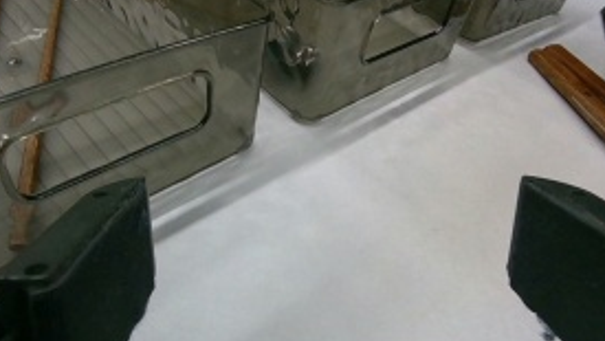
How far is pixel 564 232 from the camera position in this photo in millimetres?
83

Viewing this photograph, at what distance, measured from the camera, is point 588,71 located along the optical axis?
35.1cm

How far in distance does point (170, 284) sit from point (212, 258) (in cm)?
2.1

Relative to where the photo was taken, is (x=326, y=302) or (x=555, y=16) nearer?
(x=326, y=302)

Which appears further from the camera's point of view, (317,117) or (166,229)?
(317,117)

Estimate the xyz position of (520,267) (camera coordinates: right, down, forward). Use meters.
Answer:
(0.043, 0.019, 0.095)

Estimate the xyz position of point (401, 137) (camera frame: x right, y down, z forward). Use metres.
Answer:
(0.058, -0.019, 0.281)

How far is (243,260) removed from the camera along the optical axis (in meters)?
0.205

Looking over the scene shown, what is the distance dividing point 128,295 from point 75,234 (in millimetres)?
18

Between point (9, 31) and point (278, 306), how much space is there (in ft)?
0.792

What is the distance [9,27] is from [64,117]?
180mm

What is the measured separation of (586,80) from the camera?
0.344 m

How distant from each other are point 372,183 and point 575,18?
321 millimetres

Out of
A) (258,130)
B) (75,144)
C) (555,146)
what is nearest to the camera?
(75,144)

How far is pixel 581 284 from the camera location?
0.080 m

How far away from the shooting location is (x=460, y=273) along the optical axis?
218 millimetres

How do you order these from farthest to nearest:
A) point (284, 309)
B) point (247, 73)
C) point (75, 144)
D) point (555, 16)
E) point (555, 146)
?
point (555, 16), point (555, 146), point (75, 144), point (247, 73), point (284, 309)

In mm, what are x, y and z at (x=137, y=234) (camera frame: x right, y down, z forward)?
(-31, 12, 89)

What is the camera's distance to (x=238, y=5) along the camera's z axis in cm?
21.9

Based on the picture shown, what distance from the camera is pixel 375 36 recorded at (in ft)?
1.162

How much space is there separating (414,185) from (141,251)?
18.6cm

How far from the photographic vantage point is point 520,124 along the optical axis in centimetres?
31.0

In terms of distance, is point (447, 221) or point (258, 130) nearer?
point (447, 221)
